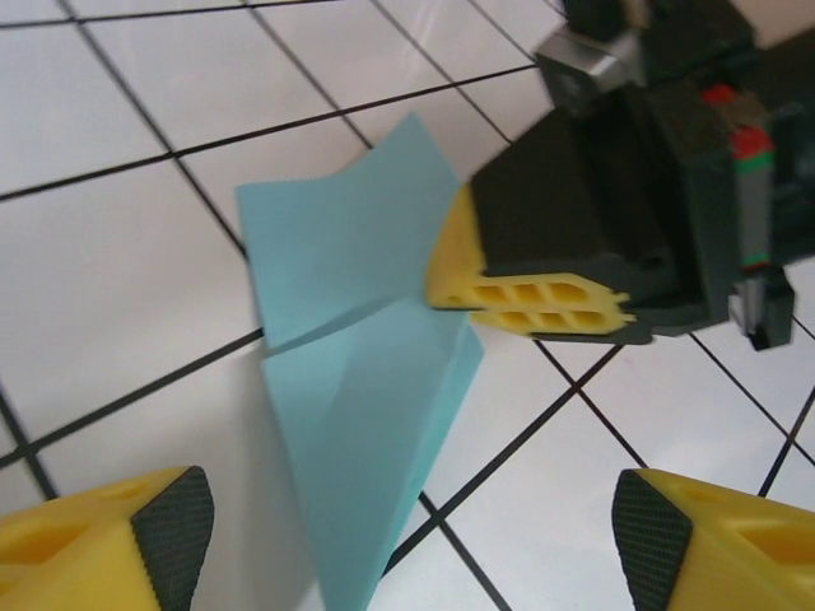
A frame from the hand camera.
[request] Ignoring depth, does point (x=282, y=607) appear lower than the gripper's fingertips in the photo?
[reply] Yes.
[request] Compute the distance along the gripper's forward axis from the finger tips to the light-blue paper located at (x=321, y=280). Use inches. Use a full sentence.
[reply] Measured along the approach axis, the fingertips are short of the light-blue paper located at (x=321, y=280) by 5.5 in.
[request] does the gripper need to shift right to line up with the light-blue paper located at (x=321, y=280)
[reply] no
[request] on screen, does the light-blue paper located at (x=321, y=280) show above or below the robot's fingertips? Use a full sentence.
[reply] In the photo, the light-blue paper located at (x=321, y=280) is above the robot's fingertips.
